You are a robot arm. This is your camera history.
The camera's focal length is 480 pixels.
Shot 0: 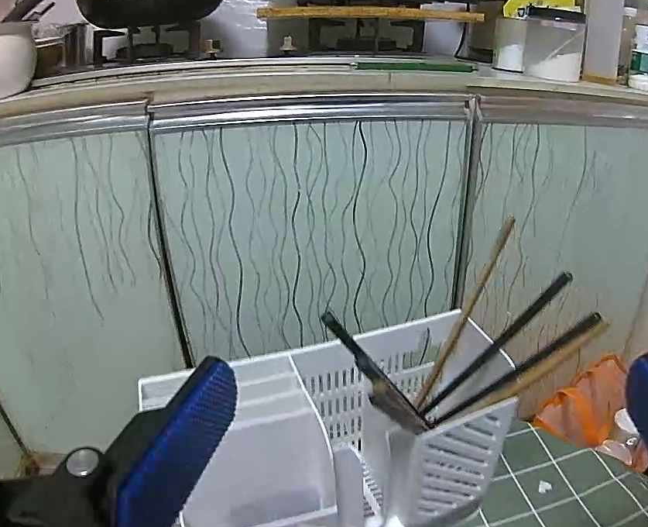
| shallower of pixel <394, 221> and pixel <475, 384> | Pixel <475, 384>. |
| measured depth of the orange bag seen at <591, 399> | 74.1 cm. |
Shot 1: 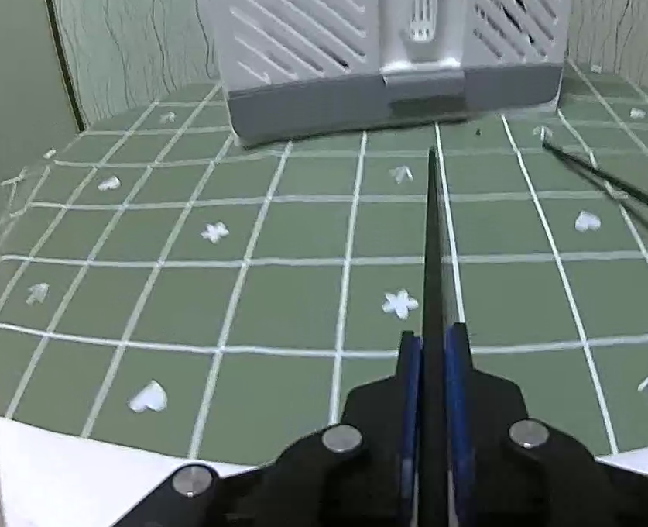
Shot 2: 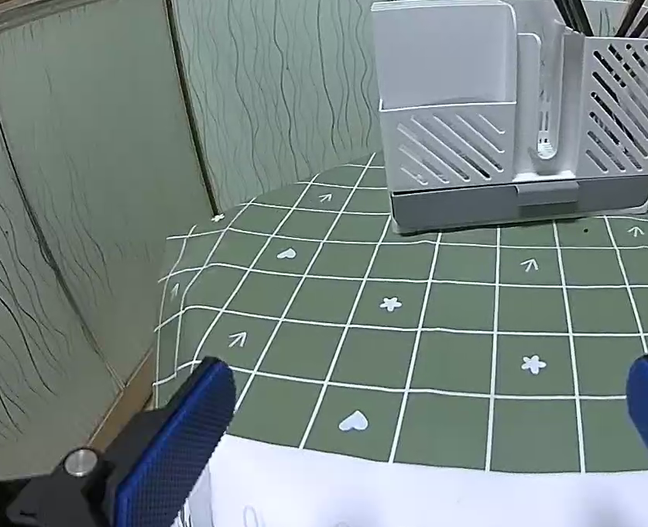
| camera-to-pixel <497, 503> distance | 19.6 cm. |
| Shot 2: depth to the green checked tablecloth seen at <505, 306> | 30.3 cm. |
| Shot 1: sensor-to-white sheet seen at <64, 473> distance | 15.4 cm. |
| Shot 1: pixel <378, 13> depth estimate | 26.0 cm. |
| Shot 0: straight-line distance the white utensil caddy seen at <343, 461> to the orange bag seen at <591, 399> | 67.4 cm. |
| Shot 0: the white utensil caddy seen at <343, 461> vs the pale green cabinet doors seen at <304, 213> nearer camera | The white utensil caddy. |
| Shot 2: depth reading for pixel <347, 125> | 86.1 cm. |
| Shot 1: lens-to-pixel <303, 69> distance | 28.2 cm. |
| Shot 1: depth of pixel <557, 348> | 16.7 cm. |
